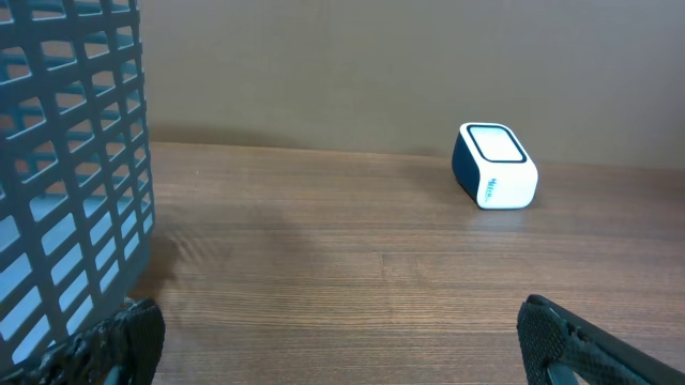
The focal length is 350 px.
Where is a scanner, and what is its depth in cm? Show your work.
Position in the image: (496, 166)
Opposite edges: (452, 166), (535, 166)
Span in the image = 535 - 452 = 83 px
Actual span ≈ 12.0 cm
Distance from the camera = focal length · actual span / span in the image = 350 · 12.0 / 83 = 50.6 cm
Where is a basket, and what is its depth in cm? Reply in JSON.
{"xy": [64, 160], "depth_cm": 18.7}
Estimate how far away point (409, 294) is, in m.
0.338
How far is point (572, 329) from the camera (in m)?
0.076
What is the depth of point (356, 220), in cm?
44.3
